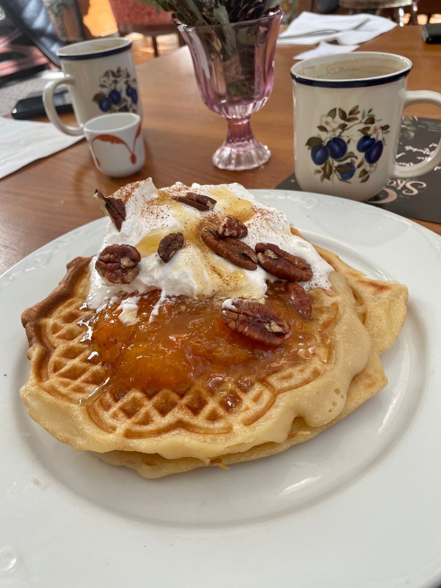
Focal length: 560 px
The waffle at (191, 410) has a depth from the camera of 12.0 in.
The distance from the waffle at (191, 410) to the glass vase at (235, 81) is 10.9 in.
The white coffee mug at (95, 81) lies at a distance from pixel (139, 340) of about 11.8 in.
In this photo, of the glass vase and pixel (139, 340), the more distant one is the glass vase.
